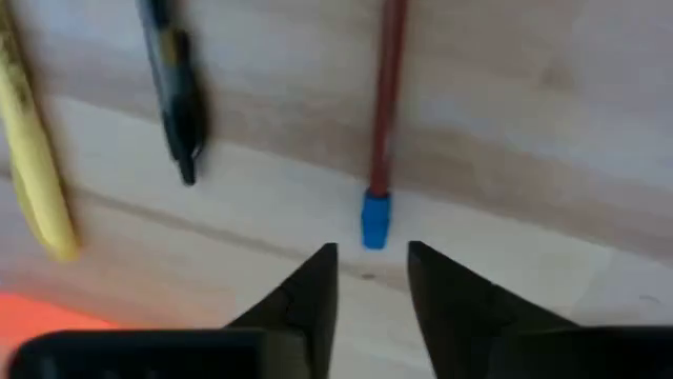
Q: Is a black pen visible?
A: Yes.
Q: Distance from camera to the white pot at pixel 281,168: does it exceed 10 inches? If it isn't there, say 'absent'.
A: absent
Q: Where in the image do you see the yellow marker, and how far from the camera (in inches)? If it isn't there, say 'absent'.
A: 32,148, 5.4 inches
